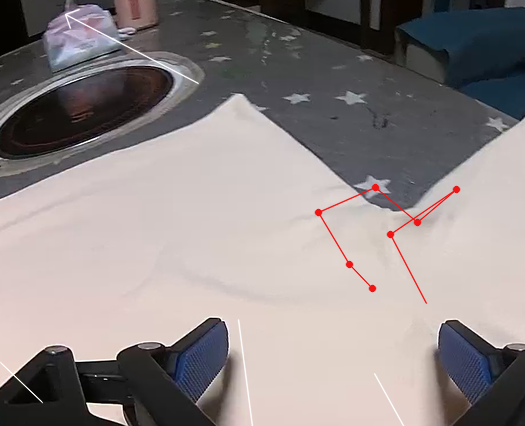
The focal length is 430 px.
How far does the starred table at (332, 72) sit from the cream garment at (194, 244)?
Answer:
29.1 centimeters
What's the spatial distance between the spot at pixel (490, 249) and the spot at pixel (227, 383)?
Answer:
15.1 centimeters
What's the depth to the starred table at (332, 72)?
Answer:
44.4 centimeters
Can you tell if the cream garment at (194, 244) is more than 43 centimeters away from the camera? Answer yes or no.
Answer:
no
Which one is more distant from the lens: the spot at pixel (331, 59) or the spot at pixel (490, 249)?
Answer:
the spot at pixel (331, 59)
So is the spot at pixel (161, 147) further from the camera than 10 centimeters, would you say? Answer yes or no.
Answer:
yes
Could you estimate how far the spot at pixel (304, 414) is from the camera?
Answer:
14.6 centimeters
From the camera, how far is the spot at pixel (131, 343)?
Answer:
18.8 centimeters
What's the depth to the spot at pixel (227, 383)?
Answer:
16.4 centimeters
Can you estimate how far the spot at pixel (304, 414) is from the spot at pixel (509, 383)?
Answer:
9.0 centimeters
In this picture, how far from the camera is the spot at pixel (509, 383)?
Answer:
7.4 centimeters
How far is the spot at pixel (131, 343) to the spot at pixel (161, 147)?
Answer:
18.1 centimeters
